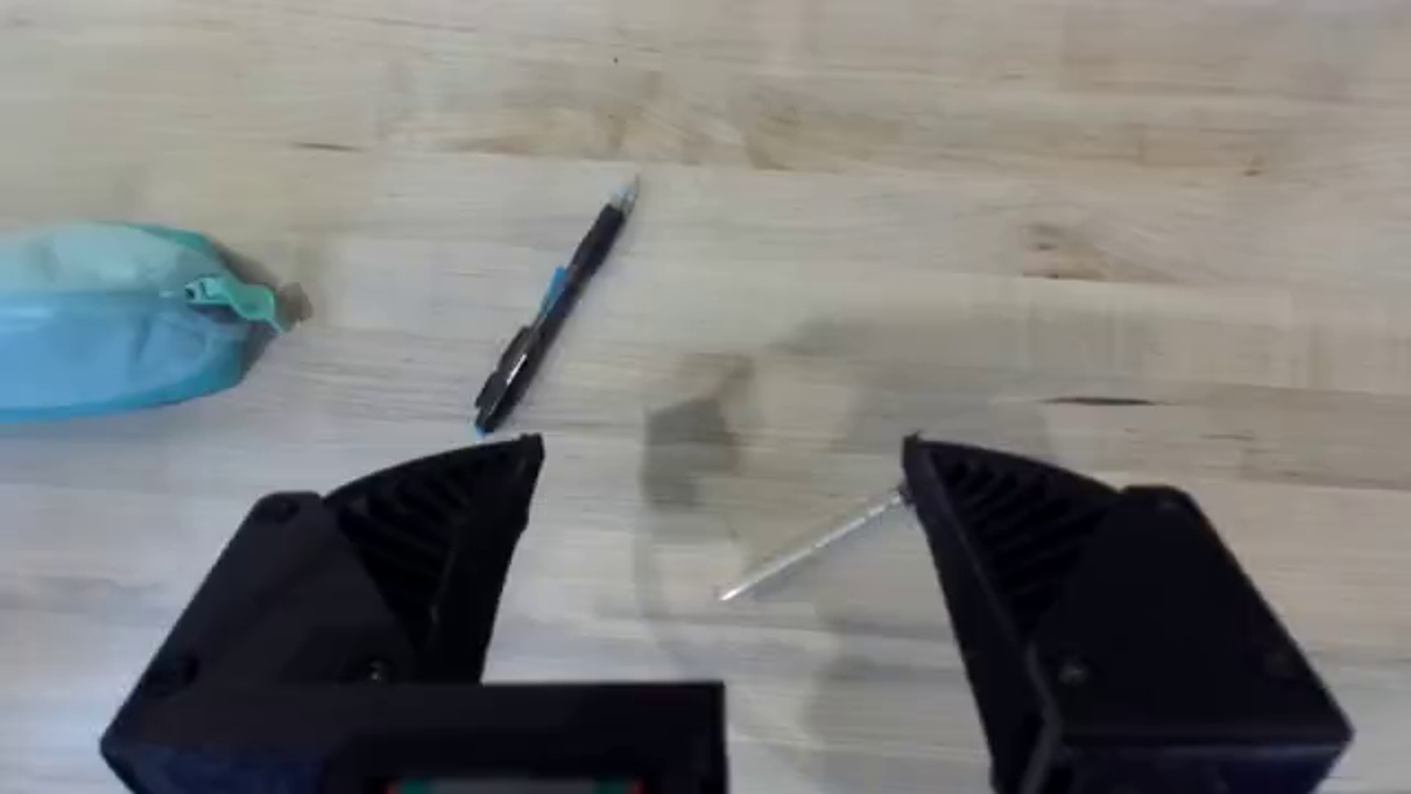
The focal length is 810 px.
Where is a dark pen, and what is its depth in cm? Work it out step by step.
Pixel: (532, 342)
Endpoints: (479, 428), (629, 184)
Apparent span = sqrt((629 - 479)^2 + (428 - 184)^2) = 286 px
Real span: about 14.1 cm
Distance from the camera = focal length * real span / apparent span = 810 * 14.1 / 286 = 39.9 cm
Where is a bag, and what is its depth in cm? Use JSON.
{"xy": [128, 312], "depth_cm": 34.3}
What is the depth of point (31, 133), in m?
0.416
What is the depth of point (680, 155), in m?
0.401
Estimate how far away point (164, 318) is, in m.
0.352
